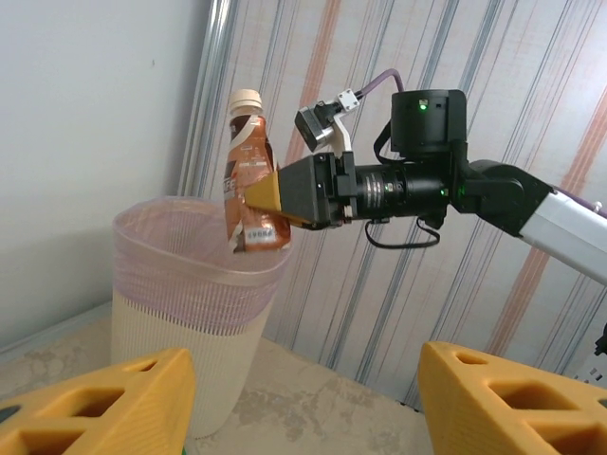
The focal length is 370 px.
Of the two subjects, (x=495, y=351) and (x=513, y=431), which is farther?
(x=495, y=351)

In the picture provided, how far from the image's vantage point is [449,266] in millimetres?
747

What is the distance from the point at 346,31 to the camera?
2.456ft

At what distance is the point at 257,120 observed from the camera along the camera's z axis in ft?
1.20

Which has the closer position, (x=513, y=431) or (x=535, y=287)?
(x=513, y=431)

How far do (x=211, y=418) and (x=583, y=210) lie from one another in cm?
55.0

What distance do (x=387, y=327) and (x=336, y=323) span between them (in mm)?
118

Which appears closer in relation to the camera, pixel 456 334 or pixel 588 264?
pixel 588 264

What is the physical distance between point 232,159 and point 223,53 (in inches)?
23.65

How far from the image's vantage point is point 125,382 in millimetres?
72

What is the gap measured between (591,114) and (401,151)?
48.9cm

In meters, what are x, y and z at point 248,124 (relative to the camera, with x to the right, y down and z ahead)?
(-0.051, -0.098, 0.362)

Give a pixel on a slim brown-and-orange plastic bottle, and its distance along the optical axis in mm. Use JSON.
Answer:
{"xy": [248, 171], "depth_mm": 354}

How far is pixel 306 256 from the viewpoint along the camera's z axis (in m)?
0.86

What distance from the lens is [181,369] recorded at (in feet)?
0.29

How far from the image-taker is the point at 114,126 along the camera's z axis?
0.76 m

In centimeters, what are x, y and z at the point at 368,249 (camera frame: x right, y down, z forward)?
(14.9, 5.4, 80.4)

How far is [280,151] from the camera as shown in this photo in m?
0.84
